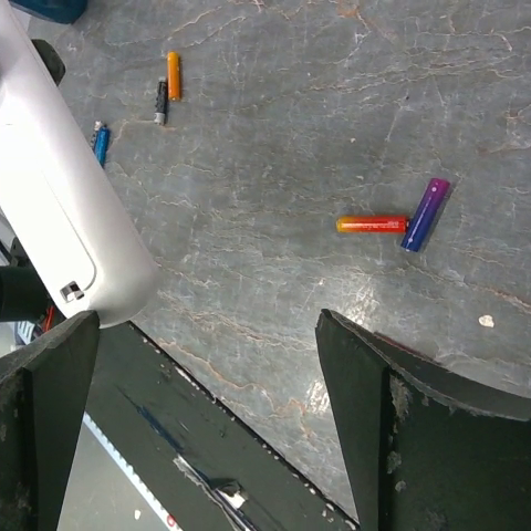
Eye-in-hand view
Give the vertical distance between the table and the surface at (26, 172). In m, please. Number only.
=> 0.204
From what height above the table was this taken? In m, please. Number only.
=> 0.273
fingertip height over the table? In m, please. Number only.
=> 0.159
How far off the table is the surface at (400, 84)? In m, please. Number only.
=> 0.000
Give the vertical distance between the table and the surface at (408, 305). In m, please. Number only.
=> 0.000
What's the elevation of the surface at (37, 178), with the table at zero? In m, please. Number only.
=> 0.202
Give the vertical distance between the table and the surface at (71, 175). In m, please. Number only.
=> 0.196
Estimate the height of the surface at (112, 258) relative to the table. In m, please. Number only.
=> 0.185
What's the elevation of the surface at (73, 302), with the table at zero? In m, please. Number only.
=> 0.188
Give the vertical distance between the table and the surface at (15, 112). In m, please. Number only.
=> 0.209
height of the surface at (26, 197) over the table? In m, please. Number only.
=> 0.202
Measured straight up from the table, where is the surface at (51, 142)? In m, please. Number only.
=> 0.200
